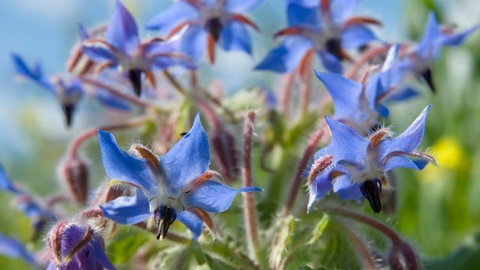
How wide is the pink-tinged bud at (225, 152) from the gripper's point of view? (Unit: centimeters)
0.4 centimetres.
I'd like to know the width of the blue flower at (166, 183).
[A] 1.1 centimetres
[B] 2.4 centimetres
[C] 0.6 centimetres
[B]
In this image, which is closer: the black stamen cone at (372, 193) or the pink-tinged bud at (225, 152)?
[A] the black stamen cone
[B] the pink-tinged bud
[A]
